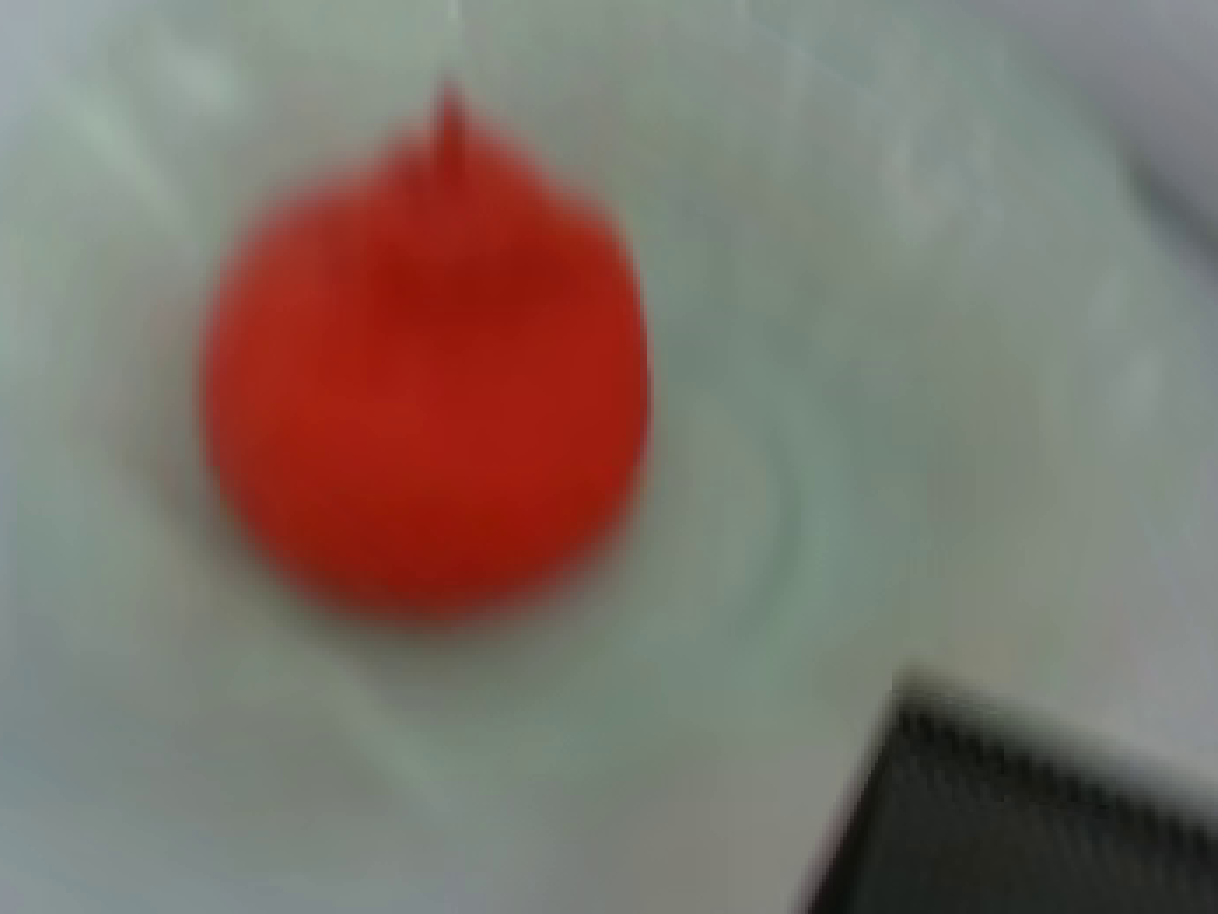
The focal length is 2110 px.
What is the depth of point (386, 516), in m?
0.385
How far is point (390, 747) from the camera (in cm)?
40.6
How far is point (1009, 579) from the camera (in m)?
0.443
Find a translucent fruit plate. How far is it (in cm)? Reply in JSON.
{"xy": [922, 439], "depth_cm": 45.2}
